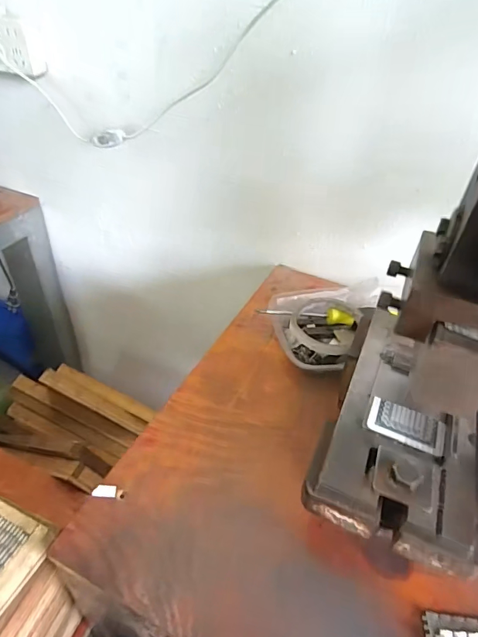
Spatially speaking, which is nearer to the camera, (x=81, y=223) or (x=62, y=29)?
(x=62, y=29)

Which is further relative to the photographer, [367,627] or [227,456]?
[227,456]

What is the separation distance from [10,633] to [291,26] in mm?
683

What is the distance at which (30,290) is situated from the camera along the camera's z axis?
941mm

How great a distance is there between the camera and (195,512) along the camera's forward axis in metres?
0.358

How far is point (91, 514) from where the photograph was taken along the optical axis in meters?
0.358

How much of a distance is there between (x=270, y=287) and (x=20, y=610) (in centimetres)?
47.4

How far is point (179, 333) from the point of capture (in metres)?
0.891

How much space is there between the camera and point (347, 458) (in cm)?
30.2

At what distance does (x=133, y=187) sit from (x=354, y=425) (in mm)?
613

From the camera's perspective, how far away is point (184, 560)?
0.331 meters

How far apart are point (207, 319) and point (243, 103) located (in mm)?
421

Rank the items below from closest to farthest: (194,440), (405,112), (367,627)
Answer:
(367,627)
(194,440)
(405,112)

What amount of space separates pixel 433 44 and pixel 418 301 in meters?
0.346

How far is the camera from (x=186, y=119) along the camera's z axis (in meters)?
0.619

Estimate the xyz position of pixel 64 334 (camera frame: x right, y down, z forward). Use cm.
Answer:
(-44.7, 4.0, 105.1)

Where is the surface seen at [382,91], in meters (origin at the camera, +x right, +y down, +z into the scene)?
(0.170, -0.270, 0.489)

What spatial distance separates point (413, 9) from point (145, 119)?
0.386 metres

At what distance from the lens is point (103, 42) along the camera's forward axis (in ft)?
1.960

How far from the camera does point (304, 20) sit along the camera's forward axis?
0.469m

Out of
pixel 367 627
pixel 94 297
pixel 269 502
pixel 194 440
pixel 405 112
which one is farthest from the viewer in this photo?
pixel 94 297

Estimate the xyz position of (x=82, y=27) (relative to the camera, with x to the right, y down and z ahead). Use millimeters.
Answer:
(-228, -425, 599)

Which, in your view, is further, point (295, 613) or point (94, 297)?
point (94, 297)
